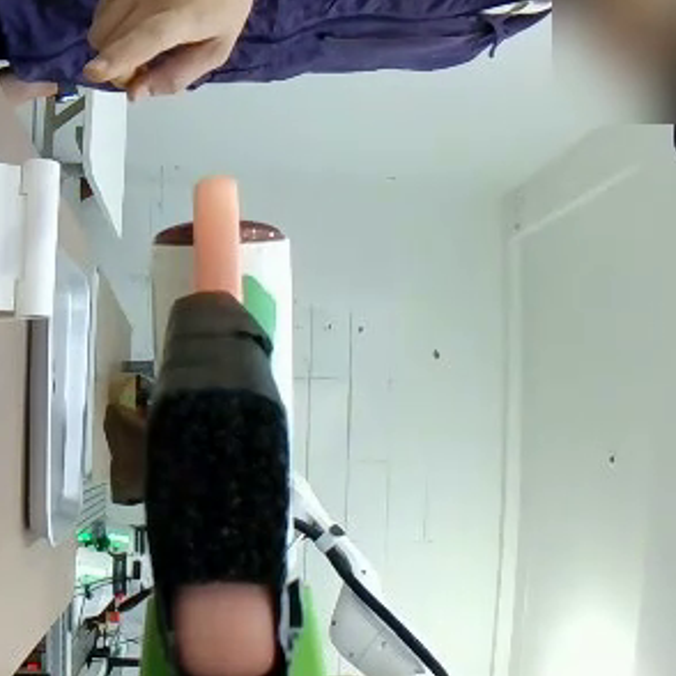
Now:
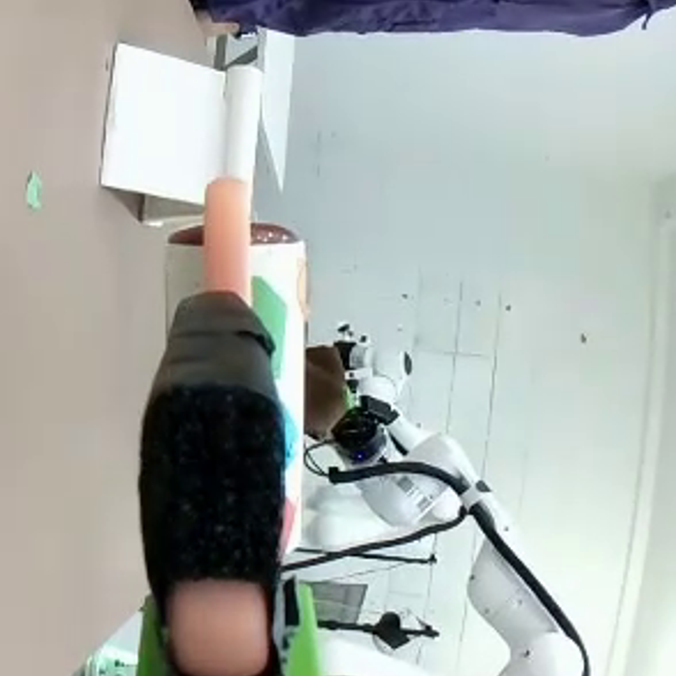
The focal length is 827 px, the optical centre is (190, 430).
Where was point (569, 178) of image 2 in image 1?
[415, 196]
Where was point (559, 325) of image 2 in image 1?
[413, 343]
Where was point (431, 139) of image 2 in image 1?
[274, 166]
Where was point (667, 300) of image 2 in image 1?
[521, 309]
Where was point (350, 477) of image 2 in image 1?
hidden
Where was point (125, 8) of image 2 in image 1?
out of view
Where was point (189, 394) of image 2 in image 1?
on the gripper
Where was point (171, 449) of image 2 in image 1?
on the gripper
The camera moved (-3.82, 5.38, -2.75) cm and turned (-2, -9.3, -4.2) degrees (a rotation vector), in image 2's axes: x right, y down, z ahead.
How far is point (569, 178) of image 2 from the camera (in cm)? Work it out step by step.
Same point in image 1: (415, 196)
Lens distortion: too large to triangulate
Estimated depth ~ 361.2 cm
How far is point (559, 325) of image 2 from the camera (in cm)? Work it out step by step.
Same point in image 1: (413, 343)
Lens distortion: too large to triangulate
Estimated depth ~ 365.0 cm
